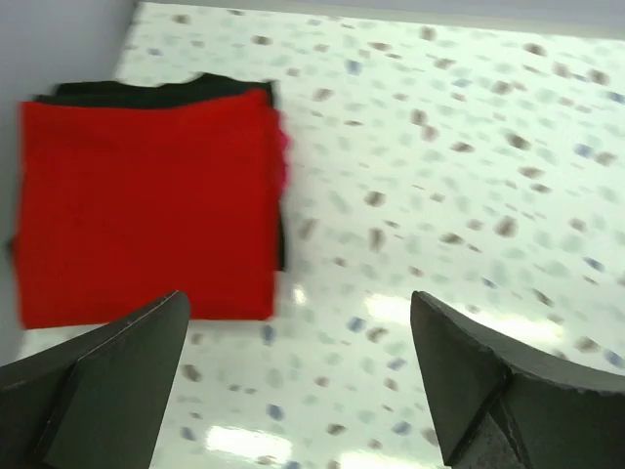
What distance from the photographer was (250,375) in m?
0.374

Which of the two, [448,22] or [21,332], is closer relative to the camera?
[21,332]

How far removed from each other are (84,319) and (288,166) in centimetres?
24.9

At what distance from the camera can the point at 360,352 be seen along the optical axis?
0.374 m

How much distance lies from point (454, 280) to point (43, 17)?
504 millimetres

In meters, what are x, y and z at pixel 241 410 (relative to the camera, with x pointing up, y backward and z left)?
(-0.167, -0.366, 0.075)

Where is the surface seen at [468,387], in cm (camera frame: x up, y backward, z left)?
(-3.7, -9.4, -3.7)

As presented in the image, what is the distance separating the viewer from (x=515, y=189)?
1.338 feet

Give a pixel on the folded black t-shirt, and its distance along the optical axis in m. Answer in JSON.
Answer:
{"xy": [146, 90], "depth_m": 0.424}

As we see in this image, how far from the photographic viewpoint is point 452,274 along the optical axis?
38.8cm

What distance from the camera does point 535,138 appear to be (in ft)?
1.384

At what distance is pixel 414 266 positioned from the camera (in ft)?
1.289

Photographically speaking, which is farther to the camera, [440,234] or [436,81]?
[436,81]

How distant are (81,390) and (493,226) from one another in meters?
0.398

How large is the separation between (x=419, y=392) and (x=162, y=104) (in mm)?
380

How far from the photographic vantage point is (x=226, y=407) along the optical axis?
36.8 centimetres

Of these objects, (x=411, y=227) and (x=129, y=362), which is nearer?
(x=129, y=362)

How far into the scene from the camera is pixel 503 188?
16.10 inches
